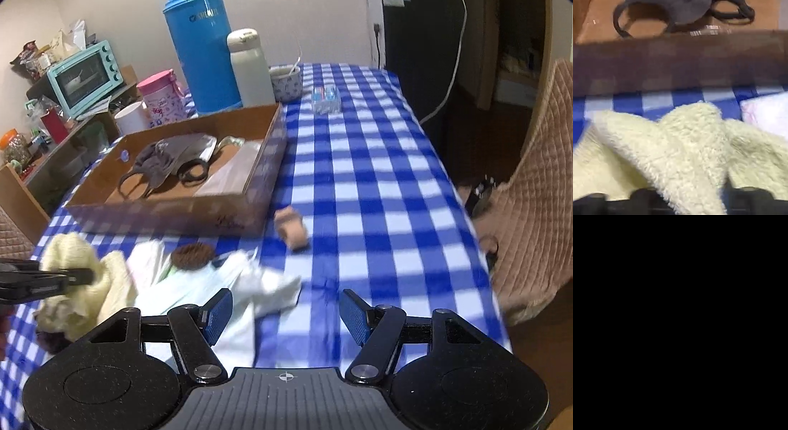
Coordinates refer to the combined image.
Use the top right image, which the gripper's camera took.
Straight-line distance, the cream fleece cloth near (682, 156) to the spot at (762, 19): 25.0 centimeters.
The estimated distance from the spot at (717, 120) to the cardboard tray near (710, 64) is 9.0 centimeters.
Judging by eye, the cream fleece cloth near (682, 156) is 11.3 centimeters from the camera.
The 3D distance between the spot at (684, 132) and the spot at (762, 158) comes to 5.4 centimeters.
A string stretched from the spot at (635, 8) to the spot at (703, 29) would measure 10.1 centimeters.
